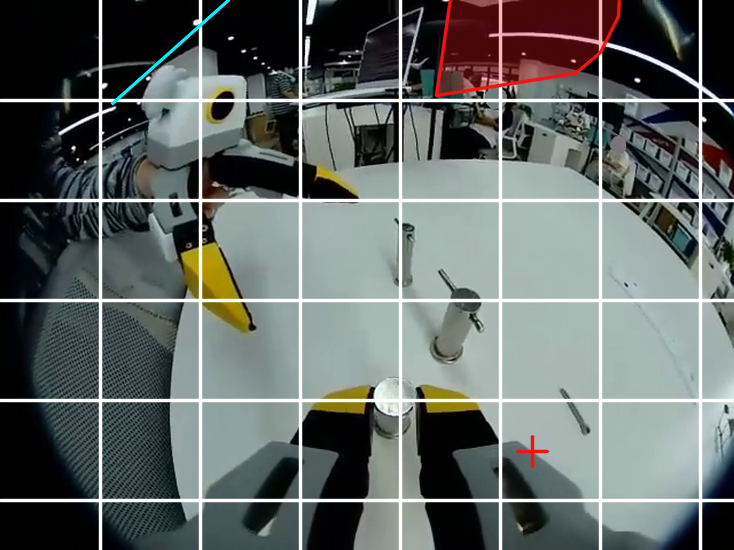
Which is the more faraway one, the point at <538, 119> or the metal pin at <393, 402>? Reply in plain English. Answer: I'd go with the point at <538, 119>.
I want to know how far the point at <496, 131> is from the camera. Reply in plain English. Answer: Its depth is about 1.886 m.
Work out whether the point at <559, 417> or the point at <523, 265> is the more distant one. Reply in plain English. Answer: I'd go with the point at <523, 265>.
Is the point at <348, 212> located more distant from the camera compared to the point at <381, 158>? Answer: No.
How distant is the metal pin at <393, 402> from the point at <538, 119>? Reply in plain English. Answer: Looks like 5.733 m.
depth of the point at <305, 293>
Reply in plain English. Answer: The camera is 0.228 m from the point at <305, 293>.
